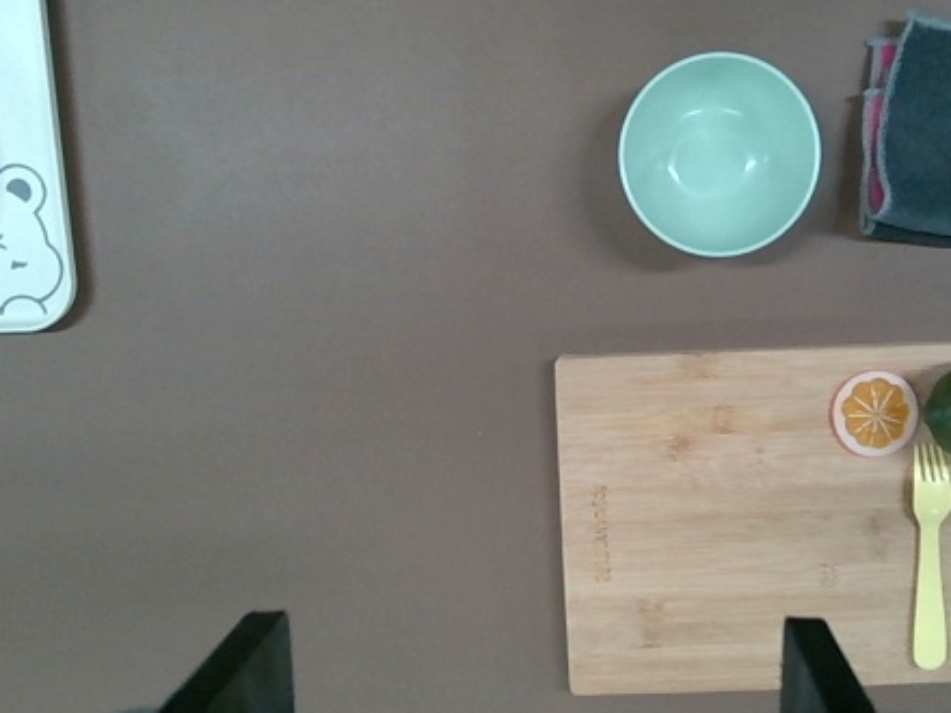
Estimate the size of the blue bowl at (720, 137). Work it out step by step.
Actual size ≈ 12.0 cm
Edge pixels: (647, 226), (791, 82)
Apparent size = sqrt((791 - 647)^2 + (226 - 82)^2) = 204 px
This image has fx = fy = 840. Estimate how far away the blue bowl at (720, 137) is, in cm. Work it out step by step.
Depth = focal length * actual size / apparent size = 840 * 12.0 / 204 = 49.4 cm
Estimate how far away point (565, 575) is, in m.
0.573
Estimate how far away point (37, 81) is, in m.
0.546
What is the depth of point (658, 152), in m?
0.532
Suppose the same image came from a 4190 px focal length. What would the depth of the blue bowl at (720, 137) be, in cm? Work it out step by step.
Depth = focal length * actual size / apparent size = 4190 * 12.0 / 204 = 246.5 cm
